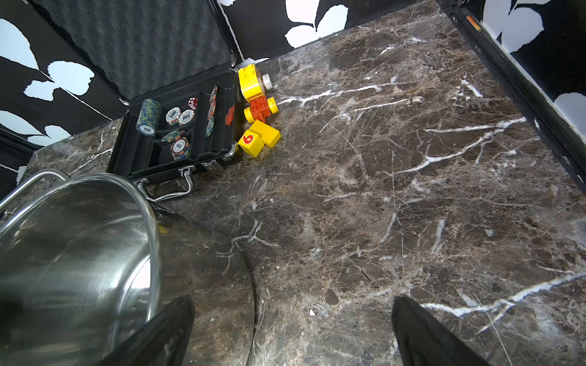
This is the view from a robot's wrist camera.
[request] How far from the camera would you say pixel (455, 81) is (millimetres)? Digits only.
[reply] 317
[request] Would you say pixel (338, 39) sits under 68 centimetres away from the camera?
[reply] yes
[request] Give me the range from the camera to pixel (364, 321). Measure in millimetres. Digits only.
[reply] 235
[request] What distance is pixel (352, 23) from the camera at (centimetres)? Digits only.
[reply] 45.0
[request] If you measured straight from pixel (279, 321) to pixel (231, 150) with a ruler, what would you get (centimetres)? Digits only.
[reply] 24.7
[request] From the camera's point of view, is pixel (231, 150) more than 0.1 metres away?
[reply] yes
